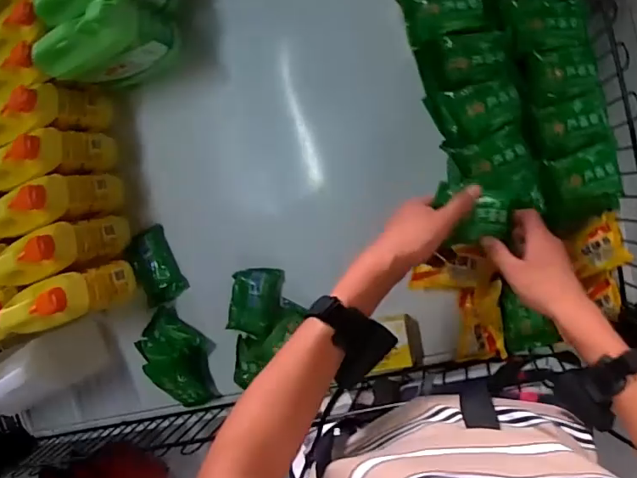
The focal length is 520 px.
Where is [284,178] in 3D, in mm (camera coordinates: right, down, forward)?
(-74, -127, 1097)

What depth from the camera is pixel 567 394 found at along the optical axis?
1.431 ft

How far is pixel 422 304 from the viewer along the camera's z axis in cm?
70.8

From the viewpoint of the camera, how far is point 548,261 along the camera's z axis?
45.9 centimetres

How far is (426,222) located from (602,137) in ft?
0.814

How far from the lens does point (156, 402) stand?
0.837m

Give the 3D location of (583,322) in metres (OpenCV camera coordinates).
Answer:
(0.232, 0.071, 0.412)

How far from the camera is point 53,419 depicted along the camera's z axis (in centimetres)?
87.2

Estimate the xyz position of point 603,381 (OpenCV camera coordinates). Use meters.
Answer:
(0.247, 0.122, 0.393)

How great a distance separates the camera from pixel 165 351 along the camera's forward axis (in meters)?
0.760

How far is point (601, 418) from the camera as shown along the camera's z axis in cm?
41.7

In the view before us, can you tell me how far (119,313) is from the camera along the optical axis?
0.808 meters

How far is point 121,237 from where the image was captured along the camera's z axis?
30.90 inches

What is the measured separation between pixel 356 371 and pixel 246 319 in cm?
29.3
